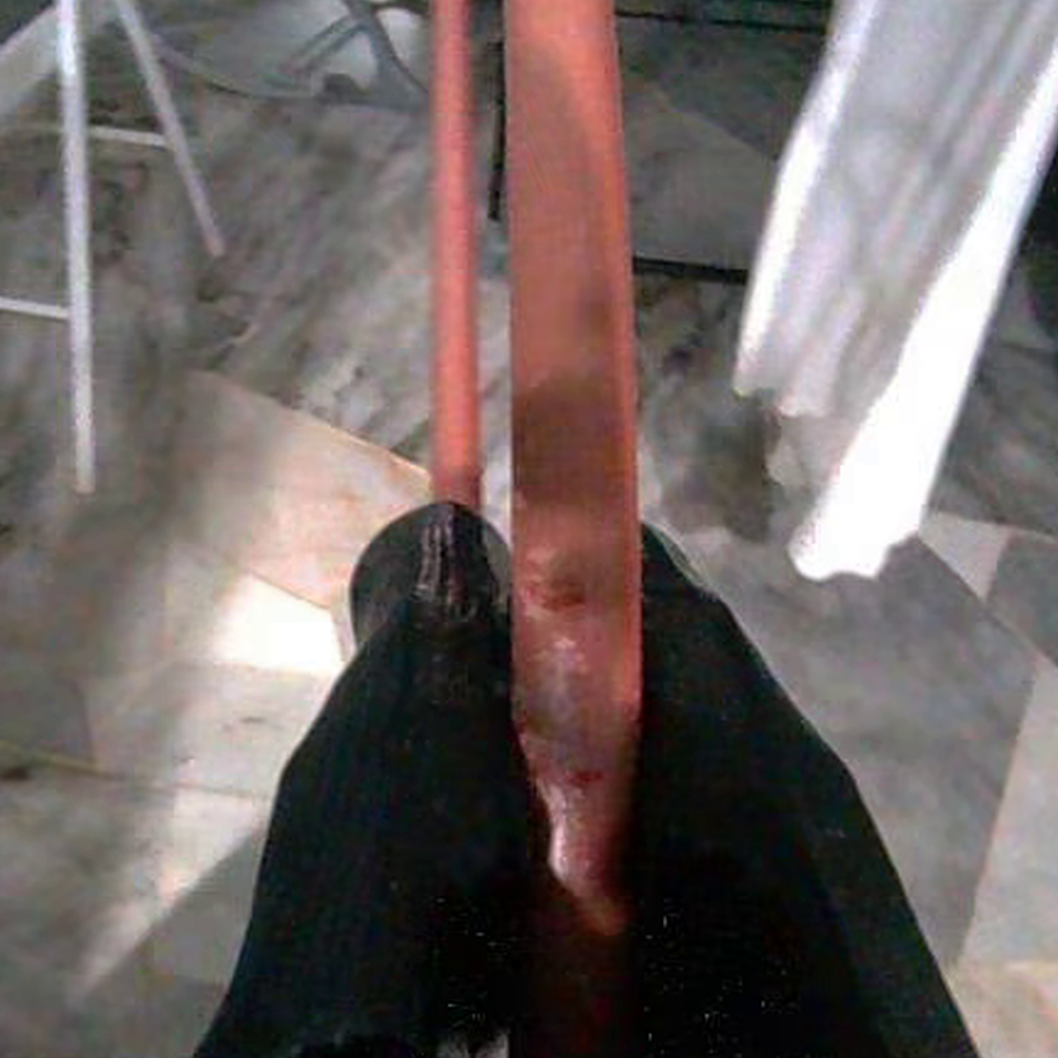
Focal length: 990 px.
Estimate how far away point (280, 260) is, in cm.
123.4
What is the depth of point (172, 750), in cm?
84.9
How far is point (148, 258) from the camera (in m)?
1.231
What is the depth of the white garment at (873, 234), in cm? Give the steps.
Physical size ~ 15.7 cm
Endpoints: (774, 199), (1003, 280)
Size in the image = sqrt((1003 - 774)**2 + (280 - 199)**2) = 243 px
Distance = focal length * physical size / size in the image = 990 * 15.7 / 243 = 64.0 cm
